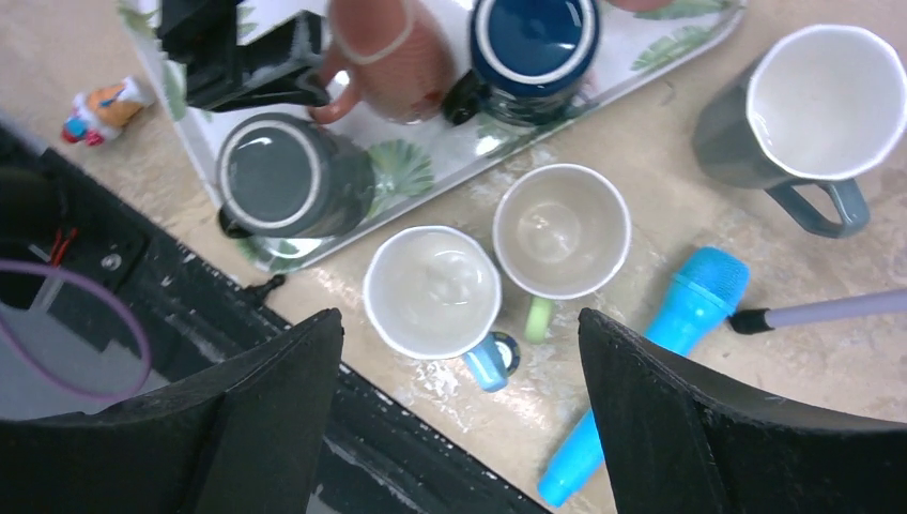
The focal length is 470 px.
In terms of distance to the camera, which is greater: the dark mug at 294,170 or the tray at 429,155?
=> the tray
